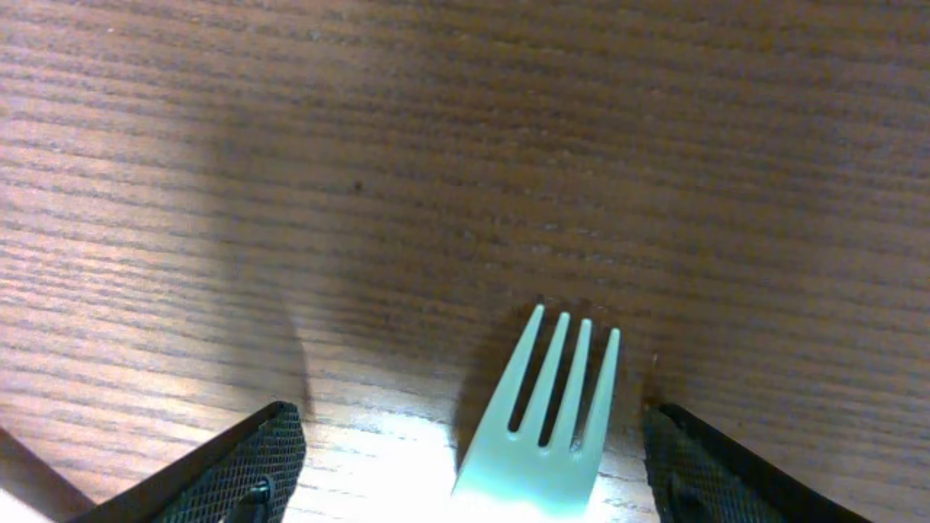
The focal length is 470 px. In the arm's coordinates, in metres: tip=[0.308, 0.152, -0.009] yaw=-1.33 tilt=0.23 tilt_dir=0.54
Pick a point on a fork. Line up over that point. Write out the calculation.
Fork: at (525, 480)
Spot straight below the gripper: (463, 429)
Gap right in the picture: about 0.013 m
Gap up in the picture: about -0.005 m
Picture right, in the arm's axes = (cos(yaw), sin(yaw)) = (cos(-1.33), sin(-1.33)) = (0.238, -0.971)
Picture up, in the arm's axes = (-sin(yaw), cos(yaw)) = (0.971, 0.238)
Move = gap right * picture right + gap up * picture up = 0.013 * (0.238, -0.971) + (-0.005) * (0.971, 0.238) = (-0.002, -0.014) m
Goal = tip + move = (0.308, 0.152) + (-0.002, -0.014) = (0.306, 0.138) m
Distance to move = sqrt((-0.002)^2 + (-0.014)^2) = 0.014 m
Lined up already (within 0.02 m)? 0.014 < 0.02, so yes
